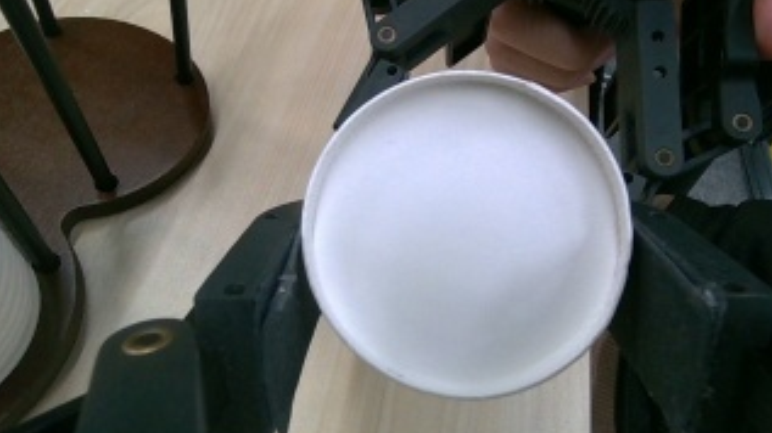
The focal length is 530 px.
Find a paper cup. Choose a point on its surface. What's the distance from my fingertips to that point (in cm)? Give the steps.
Where the fingertips would meet: at (457, 234), depth ≈ 11.2 cm
Paper cup: at (468, 220), depth ≈ 7.8 cm
Forward = object depth − fingertip depth = 7.8 − 11.2 = -3.4 cm
Right of the fingertips ≈ -0.2 cm
Down from the fingertips ≈ -0.4 cm
Distance = √(forward² + right² + down²) = √((-3.4)² + (-0.2)² + (-0.4)²) = 3.4 cm
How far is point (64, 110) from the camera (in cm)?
16.7
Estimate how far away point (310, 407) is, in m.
0.19
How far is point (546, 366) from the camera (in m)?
0.08
